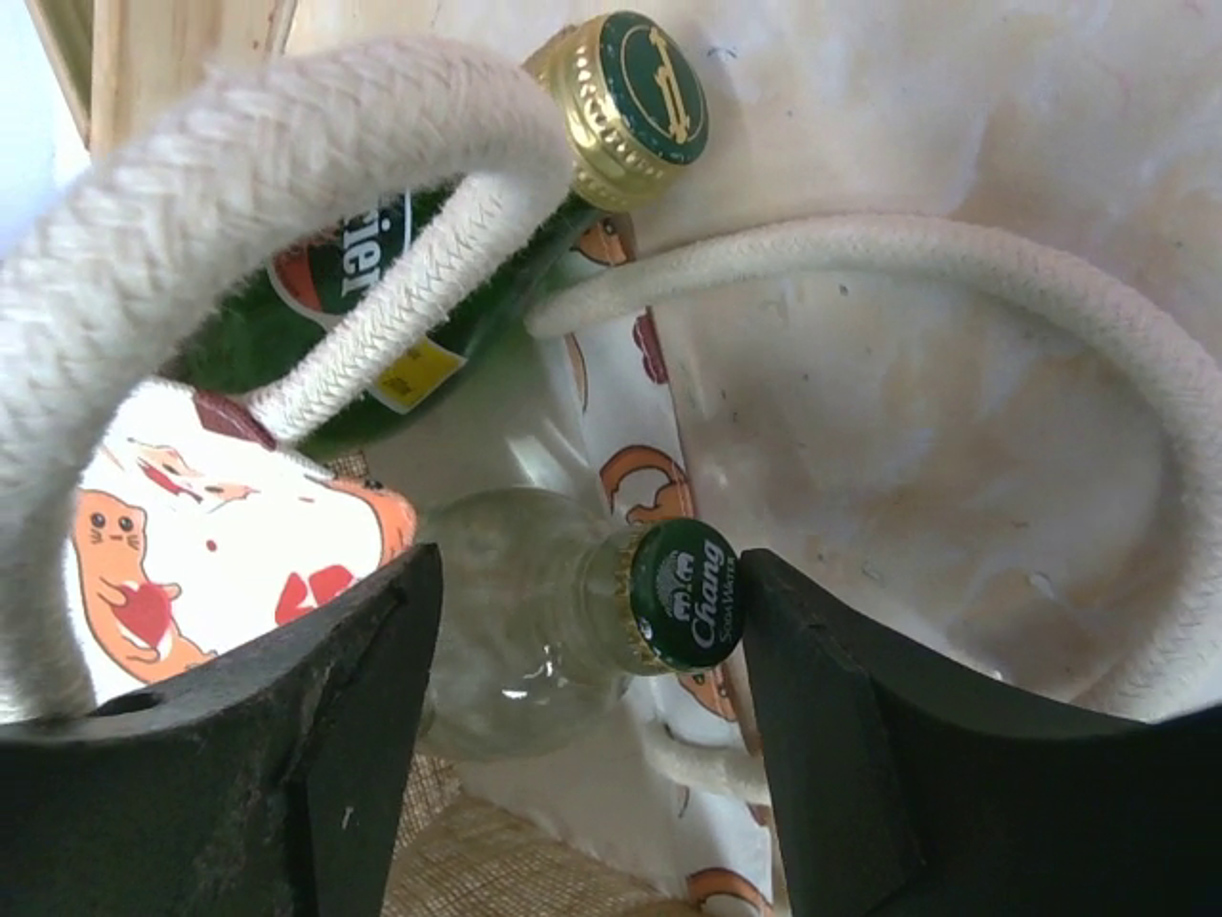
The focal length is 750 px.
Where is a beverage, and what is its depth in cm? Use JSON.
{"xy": [566, 602], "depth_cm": 14.9}
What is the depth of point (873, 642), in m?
0.095
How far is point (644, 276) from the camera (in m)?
0.162
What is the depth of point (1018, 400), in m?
0.113
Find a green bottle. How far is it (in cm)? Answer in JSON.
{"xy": [625, 86], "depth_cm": 11.3}
